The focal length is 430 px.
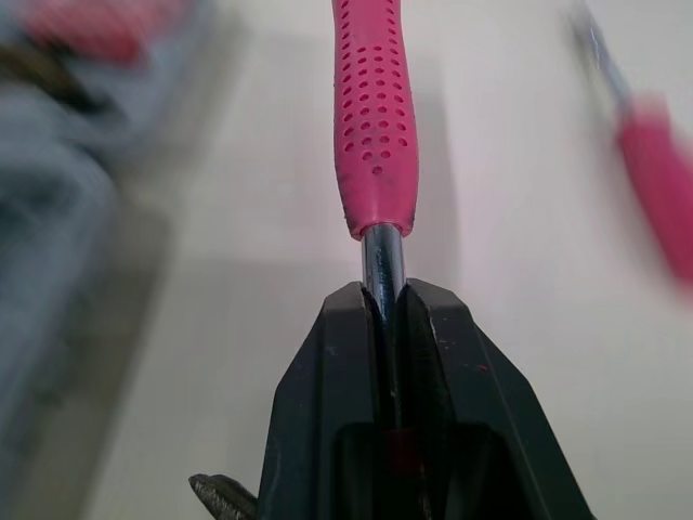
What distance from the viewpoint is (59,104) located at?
0.442ft

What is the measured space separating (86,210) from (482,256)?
0.12m

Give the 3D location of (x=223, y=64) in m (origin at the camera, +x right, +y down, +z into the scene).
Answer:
(-0.048, -0.078, 0.168)

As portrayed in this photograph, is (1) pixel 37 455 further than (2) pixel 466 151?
No

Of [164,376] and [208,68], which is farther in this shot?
[208,68]

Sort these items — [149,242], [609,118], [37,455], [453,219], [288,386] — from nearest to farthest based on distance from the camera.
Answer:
[288,386] → [37,455] → [149,242] → [453,219] → [609,118]

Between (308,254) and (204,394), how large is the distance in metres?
0.05

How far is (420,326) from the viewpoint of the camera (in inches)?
2.97

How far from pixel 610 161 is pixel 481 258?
7.9 cm

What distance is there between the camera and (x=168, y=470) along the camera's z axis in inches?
3.78

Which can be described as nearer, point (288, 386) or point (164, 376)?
point (288, 386)

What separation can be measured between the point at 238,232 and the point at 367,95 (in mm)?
55

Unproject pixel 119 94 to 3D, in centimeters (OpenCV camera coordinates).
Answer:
(-7.3, -5.4, 13.7)

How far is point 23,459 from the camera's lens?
88mm

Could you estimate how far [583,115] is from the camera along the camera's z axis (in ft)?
0.59

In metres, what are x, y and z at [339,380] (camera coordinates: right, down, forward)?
(-0.001, 0.017, 0.061)

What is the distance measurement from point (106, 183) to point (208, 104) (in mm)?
51

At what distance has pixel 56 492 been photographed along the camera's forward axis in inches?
3.51

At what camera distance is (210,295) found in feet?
0.39

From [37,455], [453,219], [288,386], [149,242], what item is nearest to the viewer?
[288,386]

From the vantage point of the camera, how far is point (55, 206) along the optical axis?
112mm

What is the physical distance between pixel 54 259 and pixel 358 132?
81 millimetres

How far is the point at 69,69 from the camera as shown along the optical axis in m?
0.14
